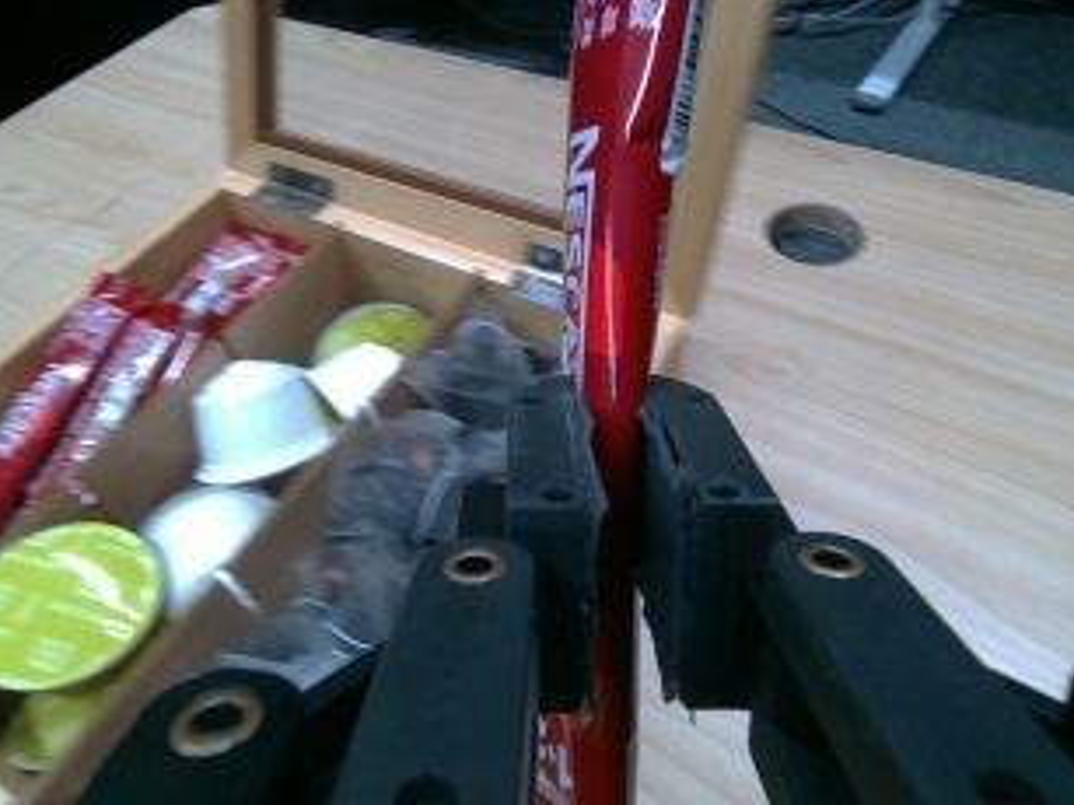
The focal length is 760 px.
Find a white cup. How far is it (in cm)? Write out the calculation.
Position in the image: (260, 428)
Endpoints: (194, 425), (323, 417)
Apparent size = √((323 - 194)² + (425 - 417)²) = 129 px
Physical size ≈ 4.4 cm
Distance from the camera = focal length × physical size / apparent size = 760 × 4.4 / 129 = 25.9 cm
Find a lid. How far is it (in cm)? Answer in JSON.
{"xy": [463, 187], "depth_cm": 30.0}
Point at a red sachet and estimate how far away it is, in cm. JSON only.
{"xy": [29, 428], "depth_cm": 27.8}
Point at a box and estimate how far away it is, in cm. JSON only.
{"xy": [432, 243], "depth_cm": 30.0}
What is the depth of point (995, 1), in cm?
178.8
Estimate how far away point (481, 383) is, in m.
0.257
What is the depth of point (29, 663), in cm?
20.8
